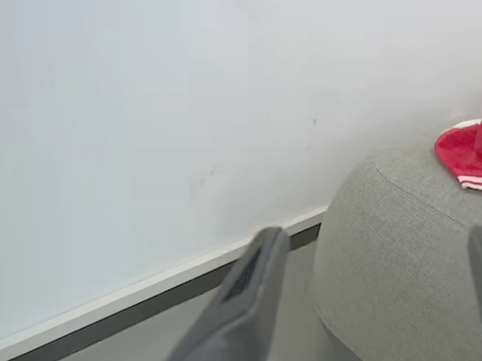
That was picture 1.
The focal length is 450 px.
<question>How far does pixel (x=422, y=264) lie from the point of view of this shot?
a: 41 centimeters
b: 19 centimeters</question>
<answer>a</answer>
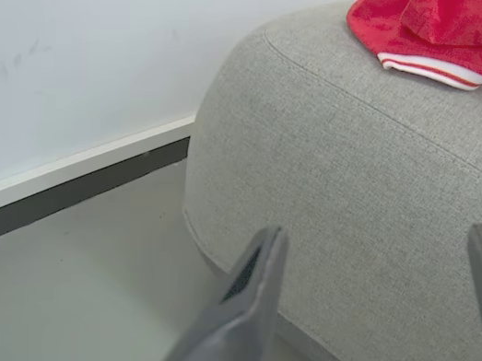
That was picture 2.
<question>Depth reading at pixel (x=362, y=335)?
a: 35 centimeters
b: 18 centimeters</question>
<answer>a</answer>
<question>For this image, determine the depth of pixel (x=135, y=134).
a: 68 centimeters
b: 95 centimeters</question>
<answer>a</answer>
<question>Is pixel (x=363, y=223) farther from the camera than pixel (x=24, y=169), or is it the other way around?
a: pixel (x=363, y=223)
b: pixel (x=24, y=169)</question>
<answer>b</answer>
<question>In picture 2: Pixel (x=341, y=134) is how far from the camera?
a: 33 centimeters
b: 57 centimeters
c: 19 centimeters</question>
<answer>a</answer>
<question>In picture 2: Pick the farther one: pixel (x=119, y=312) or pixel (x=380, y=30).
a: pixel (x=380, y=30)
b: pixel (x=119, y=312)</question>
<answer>b</answer>
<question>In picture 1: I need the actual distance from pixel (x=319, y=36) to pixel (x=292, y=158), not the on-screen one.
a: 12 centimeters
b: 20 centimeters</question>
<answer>b</answer>
